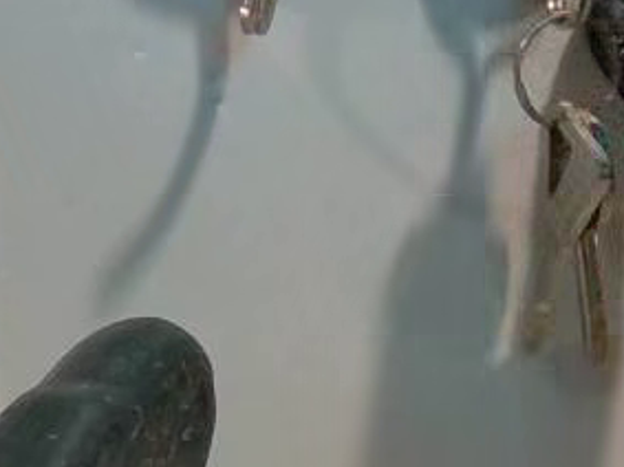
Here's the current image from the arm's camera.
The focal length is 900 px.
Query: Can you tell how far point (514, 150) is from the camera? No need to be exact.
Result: 19cm
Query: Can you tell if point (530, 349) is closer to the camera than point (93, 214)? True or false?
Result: False
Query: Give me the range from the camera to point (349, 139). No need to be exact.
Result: 18cm
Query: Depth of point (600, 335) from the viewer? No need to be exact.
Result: 20cm
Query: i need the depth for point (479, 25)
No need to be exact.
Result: 18cm
